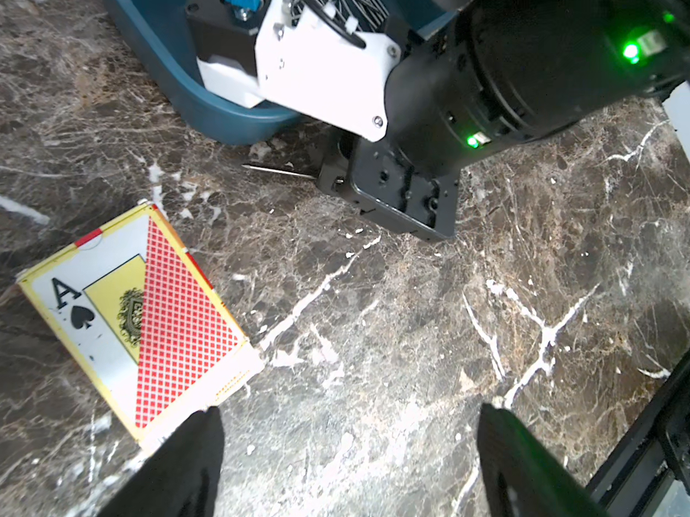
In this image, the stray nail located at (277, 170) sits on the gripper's left.
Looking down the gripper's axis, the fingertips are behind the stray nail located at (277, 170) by 18.3 centimetres.
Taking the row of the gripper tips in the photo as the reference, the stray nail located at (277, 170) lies above it.
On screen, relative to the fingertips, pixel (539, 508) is lower.
